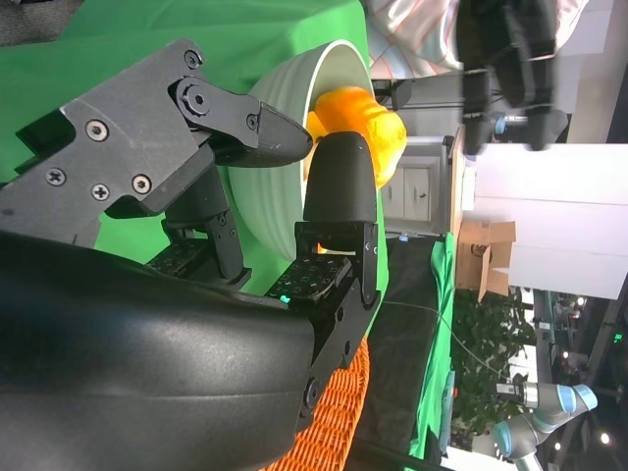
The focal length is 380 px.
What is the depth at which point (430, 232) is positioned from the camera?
7.645ft

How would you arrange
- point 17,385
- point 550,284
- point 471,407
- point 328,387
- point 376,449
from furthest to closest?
point 471,407 > point 550,284 > point 376,449 > point 328,387 > point 17,385

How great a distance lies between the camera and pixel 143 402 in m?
0.069

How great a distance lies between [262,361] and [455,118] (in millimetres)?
2367

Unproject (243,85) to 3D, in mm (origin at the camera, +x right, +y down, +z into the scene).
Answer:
(-64, -128, 327)

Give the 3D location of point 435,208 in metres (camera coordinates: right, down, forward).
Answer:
(0.690, -0.154, 2.262)

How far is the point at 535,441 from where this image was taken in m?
1.357

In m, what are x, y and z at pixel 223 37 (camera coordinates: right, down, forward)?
(-0.088, -0.181, 0.348)

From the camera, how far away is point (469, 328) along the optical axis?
13.807 feet

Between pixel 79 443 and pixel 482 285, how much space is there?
248.4 cm

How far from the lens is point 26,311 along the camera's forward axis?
6.2 cm

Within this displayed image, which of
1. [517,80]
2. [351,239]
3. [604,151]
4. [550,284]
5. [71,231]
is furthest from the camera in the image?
[550,284]

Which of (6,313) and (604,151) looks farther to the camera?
(604,151)

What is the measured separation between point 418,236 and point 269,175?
1.152 m

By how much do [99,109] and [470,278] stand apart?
2.499 metres

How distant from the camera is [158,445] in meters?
0.073

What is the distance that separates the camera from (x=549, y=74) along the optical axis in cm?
39.2

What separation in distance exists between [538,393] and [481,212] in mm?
1555

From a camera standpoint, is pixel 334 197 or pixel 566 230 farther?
pixel 566 230

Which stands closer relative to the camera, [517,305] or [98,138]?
[98,138]

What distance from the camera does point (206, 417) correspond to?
8.0 centimetres

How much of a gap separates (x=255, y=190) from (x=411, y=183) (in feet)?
6.829

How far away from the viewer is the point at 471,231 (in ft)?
7.735
